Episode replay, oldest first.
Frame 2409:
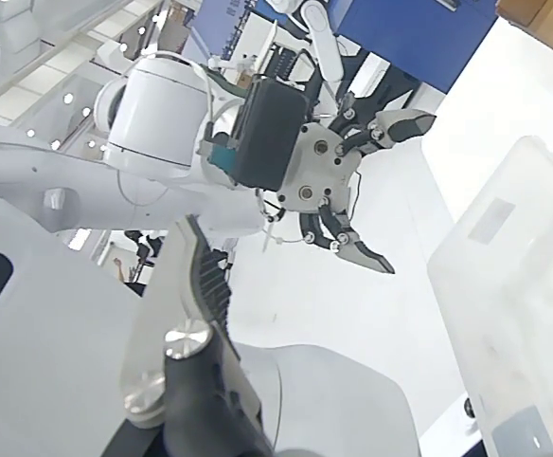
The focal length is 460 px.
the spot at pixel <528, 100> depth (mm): 542
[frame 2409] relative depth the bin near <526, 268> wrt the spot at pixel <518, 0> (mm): -102
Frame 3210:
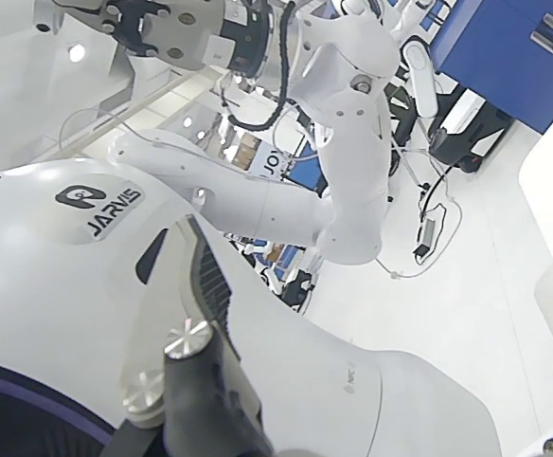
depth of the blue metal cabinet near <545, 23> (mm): 1153
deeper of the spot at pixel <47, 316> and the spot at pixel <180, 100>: spot at pixel <180, 100>
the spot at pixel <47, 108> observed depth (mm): 4616
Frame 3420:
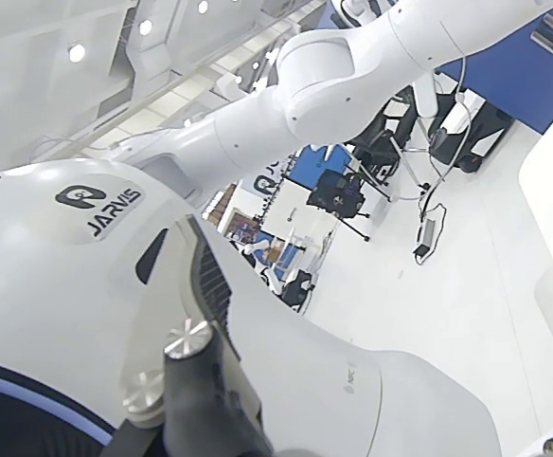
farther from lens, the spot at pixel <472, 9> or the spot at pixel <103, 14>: spot at pixel <103, 14>
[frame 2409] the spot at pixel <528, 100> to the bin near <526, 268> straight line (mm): 243
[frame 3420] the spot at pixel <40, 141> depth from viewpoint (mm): 4760
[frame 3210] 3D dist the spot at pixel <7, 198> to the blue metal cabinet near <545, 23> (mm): 1376
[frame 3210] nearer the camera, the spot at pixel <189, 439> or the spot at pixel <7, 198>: spot at pixel <189, 439>
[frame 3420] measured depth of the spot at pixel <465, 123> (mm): 2096
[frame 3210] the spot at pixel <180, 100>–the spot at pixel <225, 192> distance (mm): 4972
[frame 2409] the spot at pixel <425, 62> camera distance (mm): 1305
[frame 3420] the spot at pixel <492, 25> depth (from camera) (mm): 394
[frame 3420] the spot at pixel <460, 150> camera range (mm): 2119
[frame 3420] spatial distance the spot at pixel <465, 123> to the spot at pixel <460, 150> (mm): 137
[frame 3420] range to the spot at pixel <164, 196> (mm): 470
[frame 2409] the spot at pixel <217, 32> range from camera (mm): 3639
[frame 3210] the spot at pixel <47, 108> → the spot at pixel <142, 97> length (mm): 982
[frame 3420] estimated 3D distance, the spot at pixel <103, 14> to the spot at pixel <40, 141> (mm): 1301
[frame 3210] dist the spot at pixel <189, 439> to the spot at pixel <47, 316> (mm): 322
